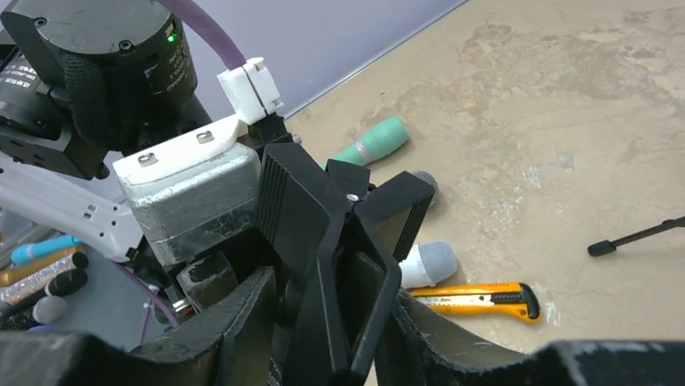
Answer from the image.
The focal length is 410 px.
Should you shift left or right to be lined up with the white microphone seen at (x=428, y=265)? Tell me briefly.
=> Right, that's it.
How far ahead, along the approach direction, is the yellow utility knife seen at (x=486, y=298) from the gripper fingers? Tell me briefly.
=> Close to 5.1 inches.
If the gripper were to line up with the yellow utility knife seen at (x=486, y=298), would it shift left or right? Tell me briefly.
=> My answer: right.
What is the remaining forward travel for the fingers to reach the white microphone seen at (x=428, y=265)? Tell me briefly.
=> 6.4 inches along the approach axis.
